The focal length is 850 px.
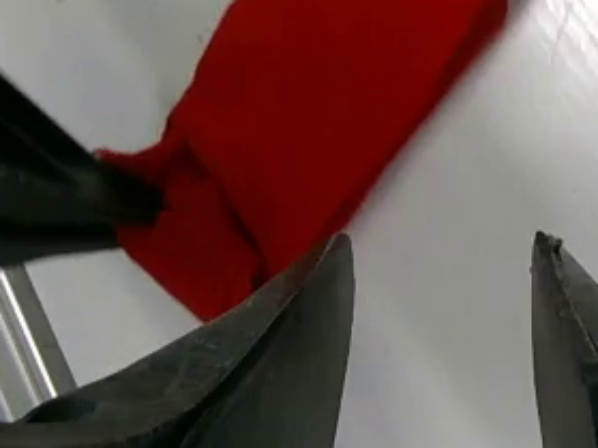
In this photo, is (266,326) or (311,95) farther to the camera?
(311,95)

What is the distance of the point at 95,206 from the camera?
0.947 feet

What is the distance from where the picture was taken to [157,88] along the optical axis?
0.34m

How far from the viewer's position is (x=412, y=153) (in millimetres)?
255

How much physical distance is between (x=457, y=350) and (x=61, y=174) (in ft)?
0.45

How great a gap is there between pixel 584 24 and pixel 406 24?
5.4 centimetres

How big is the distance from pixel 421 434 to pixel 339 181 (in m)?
0.08

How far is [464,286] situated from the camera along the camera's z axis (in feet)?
0.82

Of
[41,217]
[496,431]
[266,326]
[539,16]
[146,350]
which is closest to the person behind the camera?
[266,326]

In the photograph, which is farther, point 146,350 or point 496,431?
point 146,350

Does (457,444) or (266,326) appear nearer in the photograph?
(266,326)

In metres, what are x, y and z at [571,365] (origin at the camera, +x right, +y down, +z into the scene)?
(0.029, 0.015, 0.087)

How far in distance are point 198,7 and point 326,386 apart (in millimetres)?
219

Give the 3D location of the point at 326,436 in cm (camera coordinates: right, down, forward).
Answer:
(0.4, 3.1, 12.7)

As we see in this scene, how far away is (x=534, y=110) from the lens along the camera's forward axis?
0.728ft

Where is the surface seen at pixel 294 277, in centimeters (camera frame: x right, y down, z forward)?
(0.0, 0.8, 12.5)

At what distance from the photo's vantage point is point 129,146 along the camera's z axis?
1.175 feet

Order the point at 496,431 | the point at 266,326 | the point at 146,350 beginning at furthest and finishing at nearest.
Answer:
the point at 146,350
the point at 496,431
the point at 266,326

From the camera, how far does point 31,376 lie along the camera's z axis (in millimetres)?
442

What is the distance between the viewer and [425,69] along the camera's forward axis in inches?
9.38

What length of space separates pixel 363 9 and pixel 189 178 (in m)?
0.09

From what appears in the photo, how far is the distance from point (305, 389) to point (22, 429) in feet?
0.16

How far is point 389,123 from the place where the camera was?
0.830 feet
